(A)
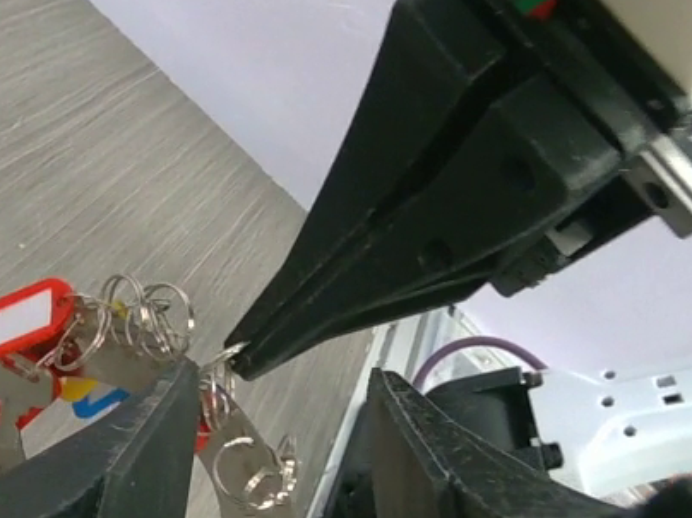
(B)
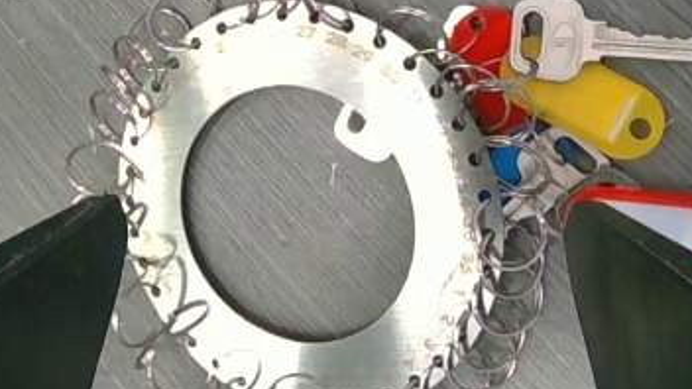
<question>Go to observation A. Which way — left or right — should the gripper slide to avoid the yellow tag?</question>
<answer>right</answer>
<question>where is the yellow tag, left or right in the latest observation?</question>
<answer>right</answer>
